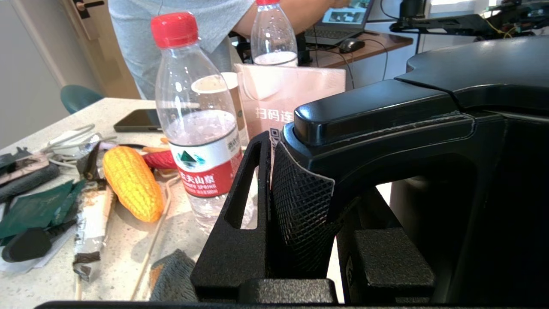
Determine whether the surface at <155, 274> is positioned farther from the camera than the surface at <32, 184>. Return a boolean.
False
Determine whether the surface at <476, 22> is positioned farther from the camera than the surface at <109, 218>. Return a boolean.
True
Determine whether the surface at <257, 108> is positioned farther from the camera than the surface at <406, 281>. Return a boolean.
True
